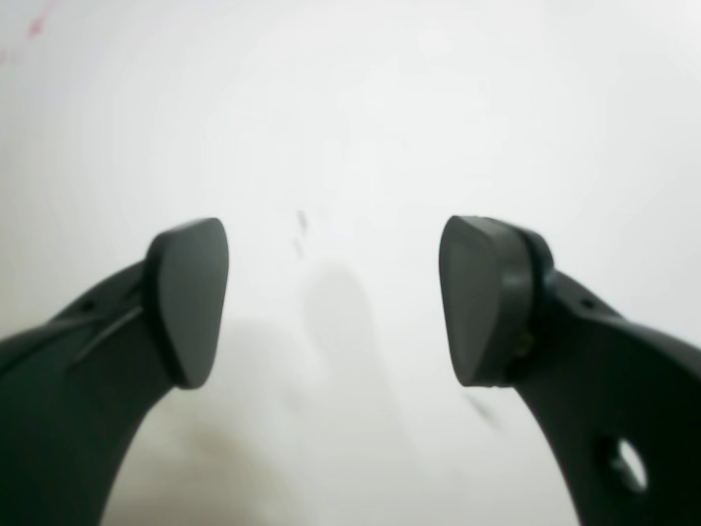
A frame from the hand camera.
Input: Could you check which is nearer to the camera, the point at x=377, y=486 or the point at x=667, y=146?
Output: The point at x=377, y=486.
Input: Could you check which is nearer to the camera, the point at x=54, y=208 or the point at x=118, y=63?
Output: The point at x=54, y=208.
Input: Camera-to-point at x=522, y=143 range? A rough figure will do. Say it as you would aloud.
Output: Twenty-two centimetres.
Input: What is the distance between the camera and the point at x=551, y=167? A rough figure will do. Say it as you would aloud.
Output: Twenty-one centimetres.
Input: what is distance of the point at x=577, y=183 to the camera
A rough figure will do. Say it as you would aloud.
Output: Twenty centimetres.
